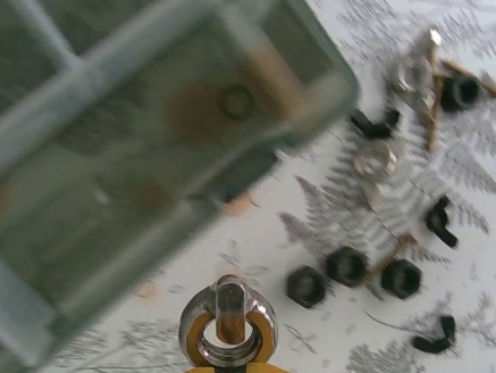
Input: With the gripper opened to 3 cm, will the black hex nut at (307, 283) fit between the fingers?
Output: yes
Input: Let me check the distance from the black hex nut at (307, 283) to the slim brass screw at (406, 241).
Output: approximately 5.8 cm
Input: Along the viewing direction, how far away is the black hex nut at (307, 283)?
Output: approximately 21.6 cm
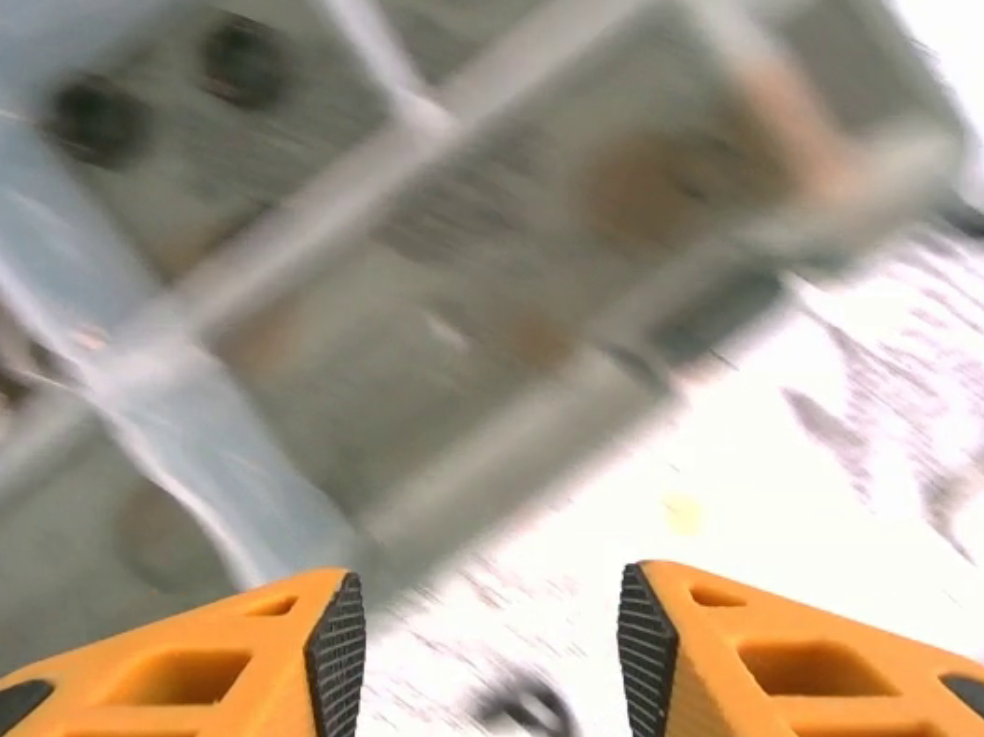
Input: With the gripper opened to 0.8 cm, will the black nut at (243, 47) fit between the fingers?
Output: no
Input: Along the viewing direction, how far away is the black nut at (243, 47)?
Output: approximately 16.8 cm
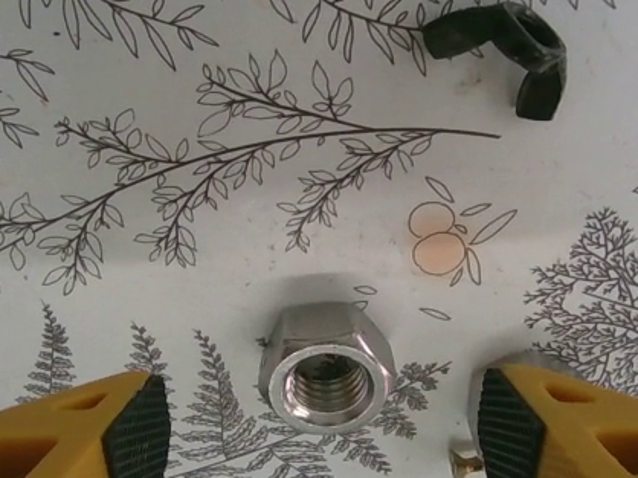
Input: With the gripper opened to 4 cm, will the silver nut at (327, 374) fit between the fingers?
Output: yes
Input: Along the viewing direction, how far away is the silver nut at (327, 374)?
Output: approximately 12.8 cm
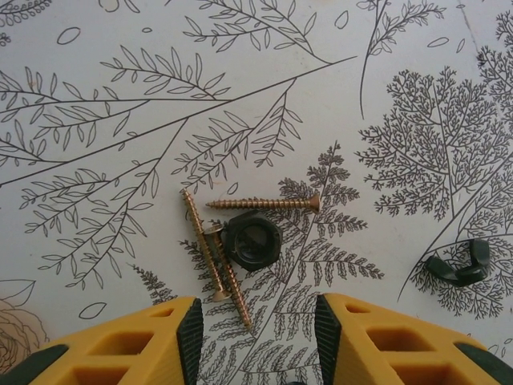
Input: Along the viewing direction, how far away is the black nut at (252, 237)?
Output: approximately 10.8 cm
